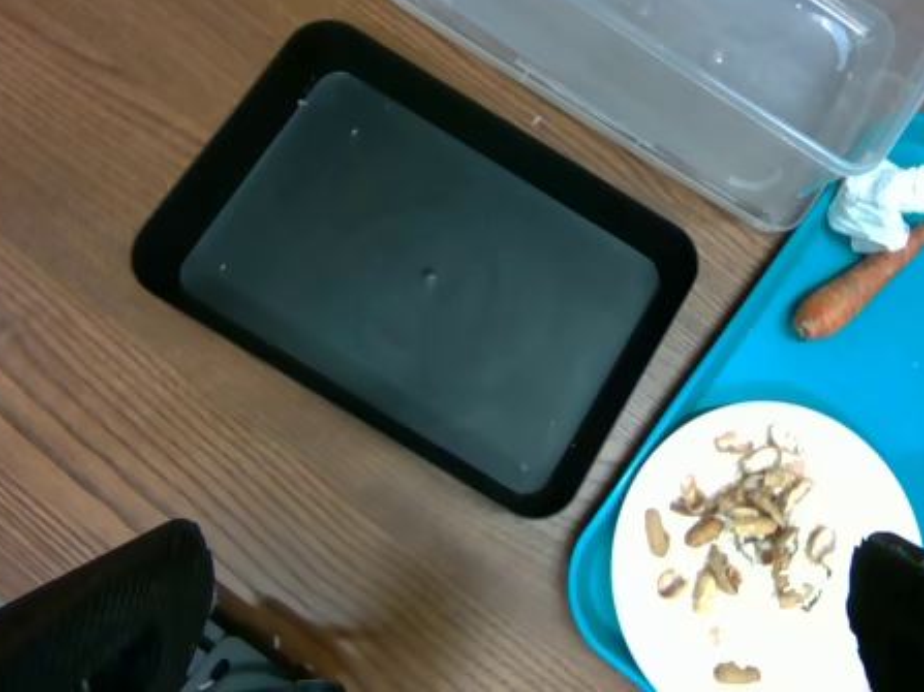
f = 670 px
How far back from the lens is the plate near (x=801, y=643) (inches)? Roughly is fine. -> That's 15 in.
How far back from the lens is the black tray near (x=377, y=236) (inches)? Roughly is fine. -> That's 16 in.
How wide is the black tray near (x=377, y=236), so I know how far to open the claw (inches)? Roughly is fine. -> Roughly 7 in.
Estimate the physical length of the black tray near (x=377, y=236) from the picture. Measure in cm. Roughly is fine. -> Somewhere around 27 cm.
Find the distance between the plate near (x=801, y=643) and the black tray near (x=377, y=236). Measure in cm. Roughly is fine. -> Roughly 34 cm in a straight line.
